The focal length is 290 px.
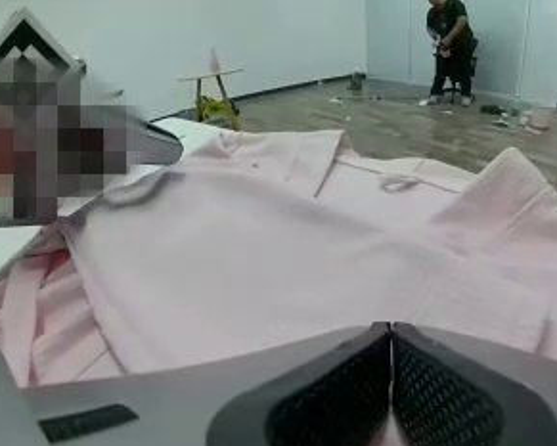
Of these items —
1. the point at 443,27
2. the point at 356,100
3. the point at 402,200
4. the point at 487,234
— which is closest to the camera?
the point at 487,234

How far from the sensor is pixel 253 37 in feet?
13.721

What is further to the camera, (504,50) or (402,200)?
(504,50)

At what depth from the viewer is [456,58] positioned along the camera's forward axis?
2.840 metres

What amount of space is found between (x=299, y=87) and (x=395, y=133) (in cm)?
305.3

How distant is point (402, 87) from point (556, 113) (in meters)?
2.570

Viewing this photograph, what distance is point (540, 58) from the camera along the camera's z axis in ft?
8.156

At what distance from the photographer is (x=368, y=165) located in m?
0.284

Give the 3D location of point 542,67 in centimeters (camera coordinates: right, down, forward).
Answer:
(358.7, -222.6, 252.5)

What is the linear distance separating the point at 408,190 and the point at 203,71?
4.600 metres

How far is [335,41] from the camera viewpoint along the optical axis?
4764mm

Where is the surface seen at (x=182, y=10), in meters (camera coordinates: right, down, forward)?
(-1.554, -2.844, 3.600)

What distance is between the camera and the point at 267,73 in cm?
453.1

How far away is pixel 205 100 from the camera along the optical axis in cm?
273.5

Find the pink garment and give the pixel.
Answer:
[311, 249]

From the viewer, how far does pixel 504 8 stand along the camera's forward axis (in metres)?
2.587

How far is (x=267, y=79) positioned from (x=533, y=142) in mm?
4075

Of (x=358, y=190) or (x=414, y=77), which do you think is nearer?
(x=358, y=190)
